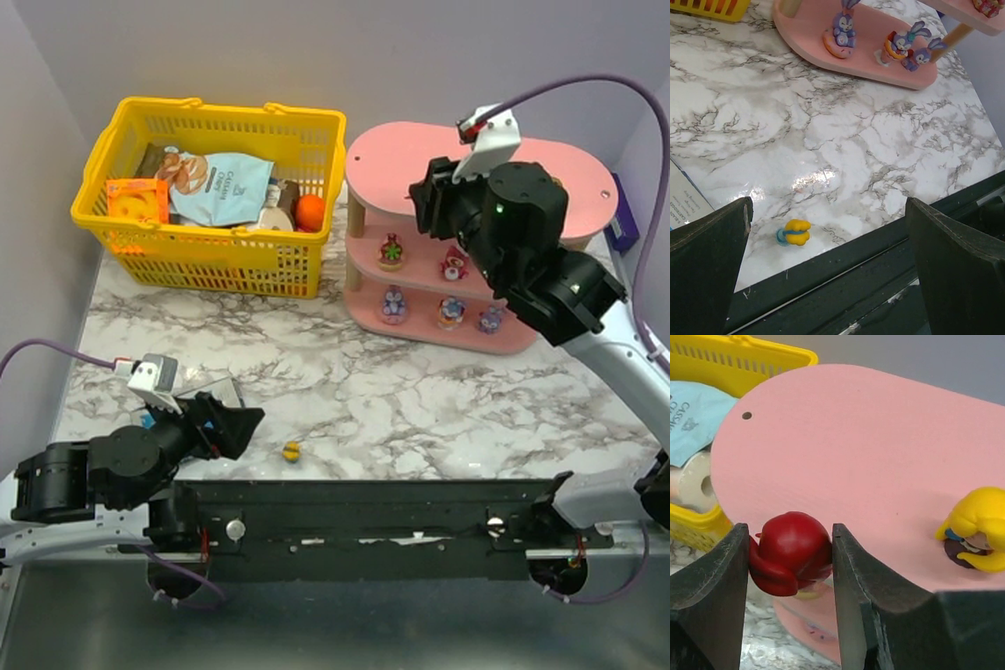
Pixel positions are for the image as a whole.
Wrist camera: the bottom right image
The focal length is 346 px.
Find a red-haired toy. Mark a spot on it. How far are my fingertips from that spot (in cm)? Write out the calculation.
Where the fingertips would meet: pixel (791, 530), depth ≈ 14.9 cm
Red-haired toy: pixel (795, 551), depth ≈ 13.6 cm
Forward = object depth - fingertip depth = 13.6 - 14.9 = -1.3 cm
Right of the fingertips ≈ 0.2 cm
Down from the fingertips ≈ 0.7 cm
Straight-line distance = √(forward² + right² + down²) = √((-1.3)² + 0.2² + 0.7²) = 1.5 cm
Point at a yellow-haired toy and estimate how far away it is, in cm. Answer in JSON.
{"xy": [984, 527], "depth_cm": 16.1}
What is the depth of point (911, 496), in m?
0.230
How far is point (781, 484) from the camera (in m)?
0.245
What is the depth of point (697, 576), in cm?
8.8
